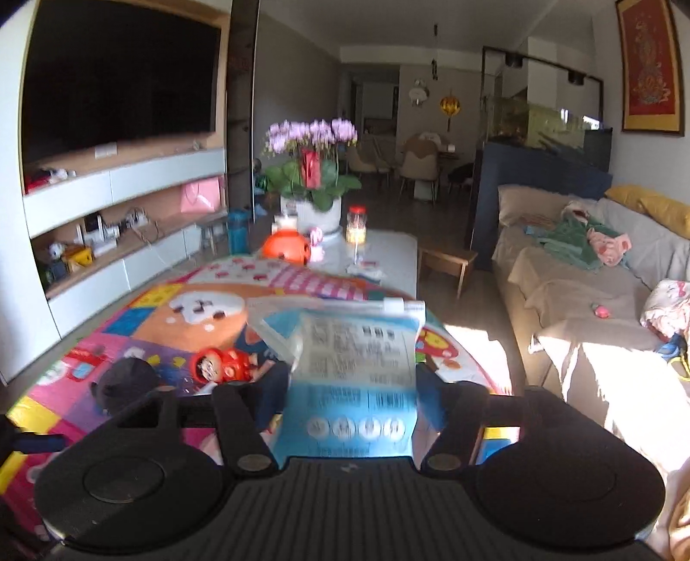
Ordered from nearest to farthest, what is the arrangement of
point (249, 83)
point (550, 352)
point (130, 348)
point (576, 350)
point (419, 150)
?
point (130, 348) → point (576, 350) → point (550, 352) → point (249, 83) → point (419, 150)

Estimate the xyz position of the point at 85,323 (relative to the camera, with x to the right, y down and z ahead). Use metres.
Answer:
(-1.435, 0.183, 1.311)

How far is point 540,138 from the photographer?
1.742 m

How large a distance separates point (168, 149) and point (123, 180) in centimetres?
50.7

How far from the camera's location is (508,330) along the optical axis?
142.3 cm

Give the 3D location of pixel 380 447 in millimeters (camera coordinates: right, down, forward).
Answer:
(12, 61, 115)

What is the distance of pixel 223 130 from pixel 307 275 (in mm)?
2164

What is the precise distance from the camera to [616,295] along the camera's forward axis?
0.841m

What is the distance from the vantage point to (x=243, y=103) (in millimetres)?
2383

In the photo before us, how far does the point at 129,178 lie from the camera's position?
1497 mm

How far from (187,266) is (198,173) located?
0.701 m

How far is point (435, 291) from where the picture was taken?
1.771m

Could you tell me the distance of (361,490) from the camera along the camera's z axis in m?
0.050

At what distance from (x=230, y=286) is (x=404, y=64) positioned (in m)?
5.249

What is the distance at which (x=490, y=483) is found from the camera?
1.87 inches

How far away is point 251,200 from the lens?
2.851 meters

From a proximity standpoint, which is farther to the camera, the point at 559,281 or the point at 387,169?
the point at 387,169

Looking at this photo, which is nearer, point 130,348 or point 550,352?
point 130,348

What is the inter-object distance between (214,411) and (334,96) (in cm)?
537.7

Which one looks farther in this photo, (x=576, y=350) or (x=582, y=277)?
(x=582, y=277)

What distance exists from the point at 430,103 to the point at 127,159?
175.80 inches

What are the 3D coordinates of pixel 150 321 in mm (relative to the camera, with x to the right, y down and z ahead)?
(-350, 55, 491)

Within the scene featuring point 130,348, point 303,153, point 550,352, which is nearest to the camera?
point 130,348
